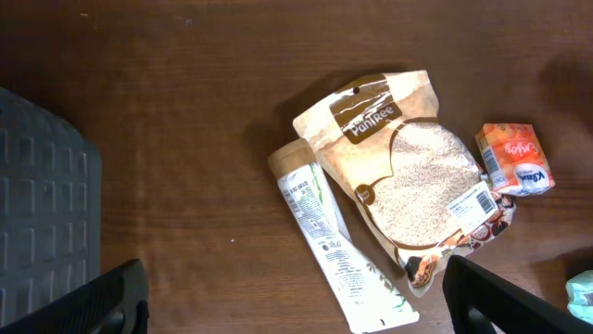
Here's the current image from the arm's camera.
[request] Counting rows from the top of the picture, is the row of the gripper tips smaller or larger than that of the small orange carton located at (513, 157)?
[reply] larger
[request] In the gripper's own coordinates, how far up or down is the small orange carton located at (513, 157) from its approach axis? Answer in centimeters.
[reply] down: 5.5 cm
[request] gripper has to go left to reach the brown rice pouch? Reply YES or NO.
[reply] NO
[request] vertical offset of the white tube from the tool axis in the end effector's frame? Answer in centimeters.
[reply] down: 18.9 cm
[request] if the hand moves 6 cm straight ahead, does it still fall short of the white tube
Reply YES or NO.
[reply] YES
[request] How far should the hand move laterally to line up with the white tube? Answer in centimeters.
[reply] right: 8.2 cm
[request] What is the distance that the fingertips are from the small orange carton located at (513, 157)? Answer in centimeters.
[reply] 31.7 cm
